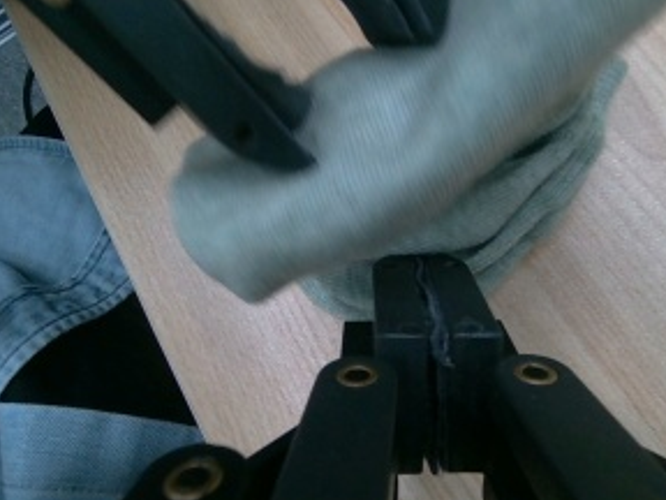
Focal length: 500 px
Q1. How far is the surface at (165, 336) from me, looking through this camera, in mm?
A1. About 130 millimetres.

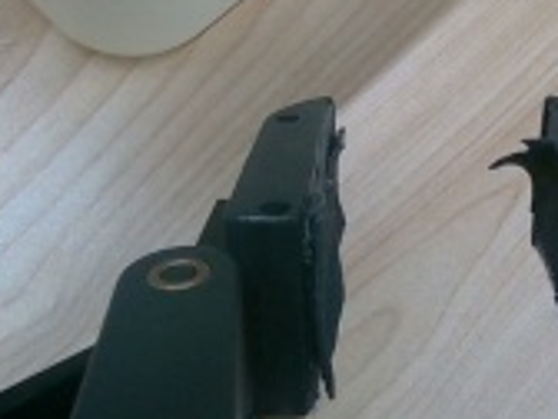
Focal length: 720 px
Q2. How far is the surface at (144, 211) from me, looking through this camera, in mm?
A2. About 187 millimetres.

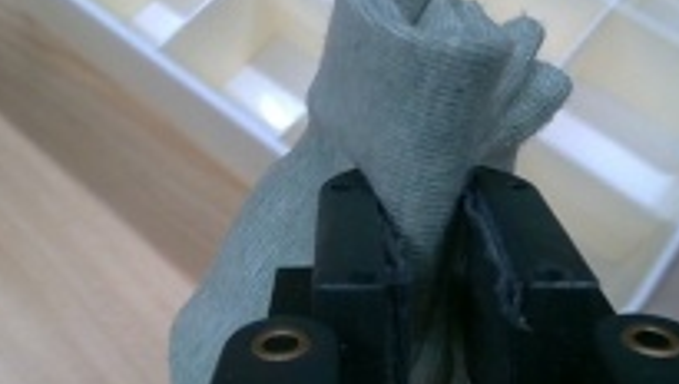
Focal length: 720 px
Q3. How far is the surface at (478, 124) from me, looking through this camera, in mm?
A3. About 89 millimetres.

